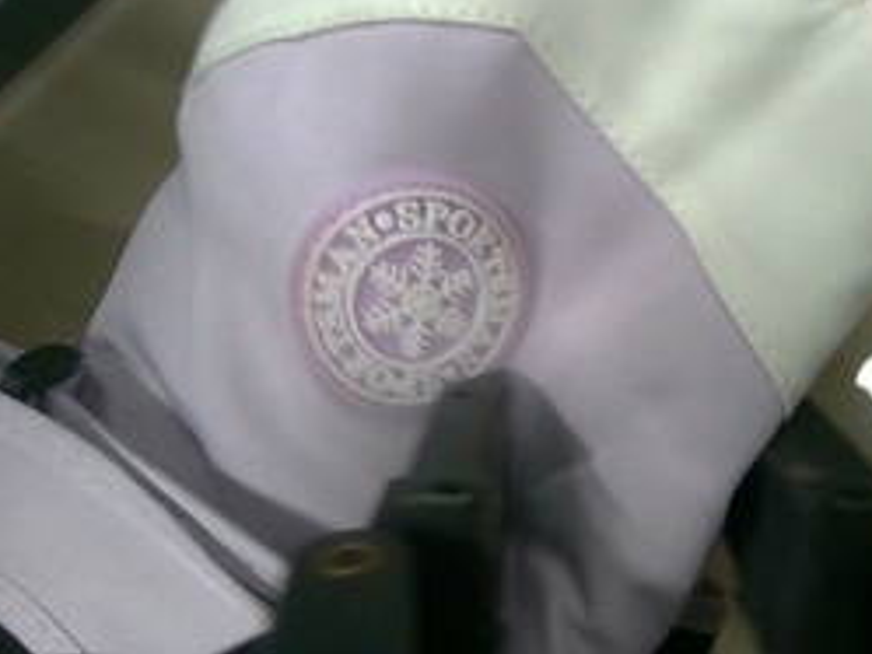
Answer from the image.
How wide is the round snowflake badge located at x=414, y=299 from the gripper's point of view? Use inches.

roughly 1.1 in

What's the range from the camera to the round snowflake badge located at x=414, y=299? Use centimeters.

roughly 8.7 cm

